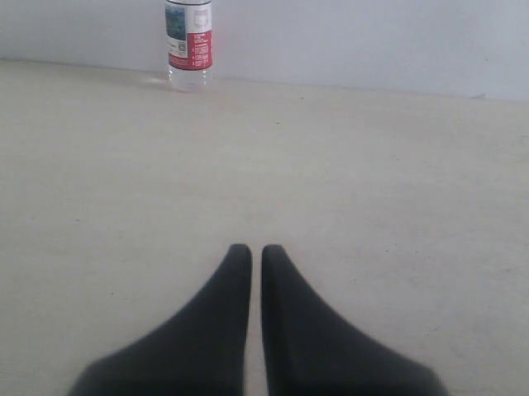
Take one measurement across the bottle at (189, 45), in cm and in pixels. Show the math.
Physical span ≈ 6.0 cm
Opposite edges: (168, 45), (210, 45)
Apparent span = 210 - 168 = 42 px
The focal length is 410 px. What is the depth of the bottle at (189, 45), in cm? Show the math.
Distance = focal length × physical span / apparent span = 410 × 6.0 / 42 = 58.6 cm
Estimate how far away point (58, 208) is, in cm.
38.9
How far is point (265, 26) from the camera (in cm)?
62.3
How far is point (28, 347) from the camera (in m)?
0.275
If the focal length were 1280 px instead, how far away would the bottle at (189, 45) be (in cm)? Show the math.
Distance = focal length × physical span / apparent span = 1280 × 6.0 / 42 = 182.9 cm
